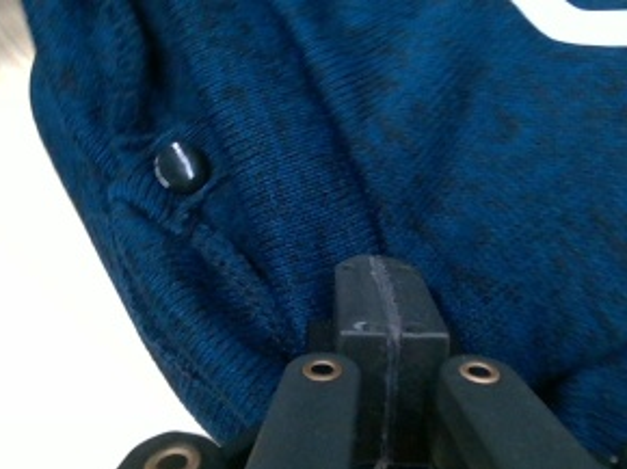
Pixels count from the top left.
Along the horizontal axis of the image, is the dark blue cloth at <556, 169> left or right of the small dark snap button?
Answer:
right
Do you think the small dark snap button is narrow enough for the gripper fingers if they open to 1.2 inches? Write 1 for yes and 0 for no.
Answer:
1
